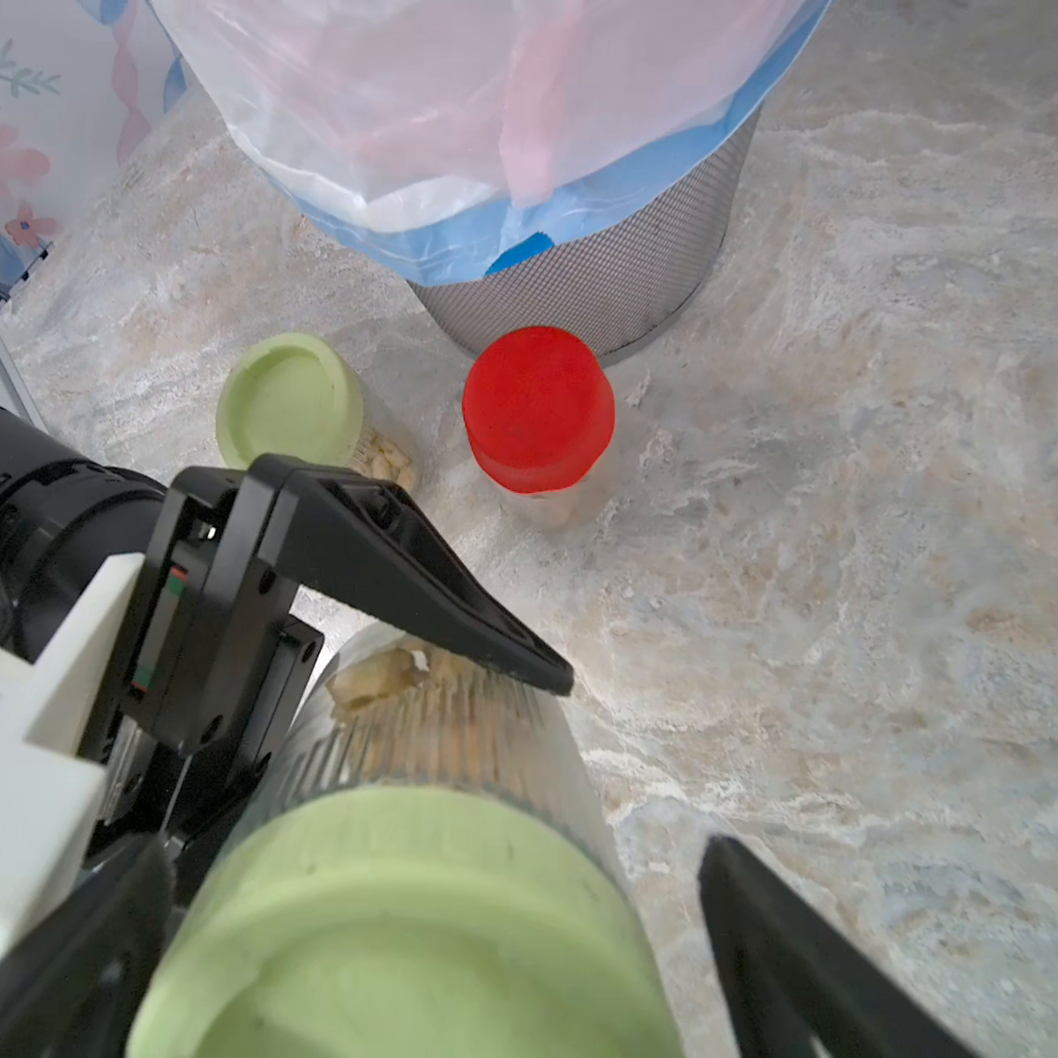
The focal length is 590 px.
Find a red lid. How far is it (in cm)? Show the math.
Position in the image: (536, 394)
Edge pixels: (465, 424), (613, 394)
Size in pixels = sqrt((613 - 465)^2 + (424 - 394)^2) = 151 px
Actual size ≈ 6.9 cm
Distance = focal length * actual size / size in pixels = 590 * 6.9 / 151 = 27.0 cm
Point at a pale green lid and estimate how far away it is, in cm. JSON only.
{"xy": [406, 923], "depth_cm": 7.6}
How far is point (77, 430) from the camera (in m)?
0.53
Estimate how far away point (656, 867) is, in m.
0.34
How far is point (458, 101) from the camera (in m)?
0.17
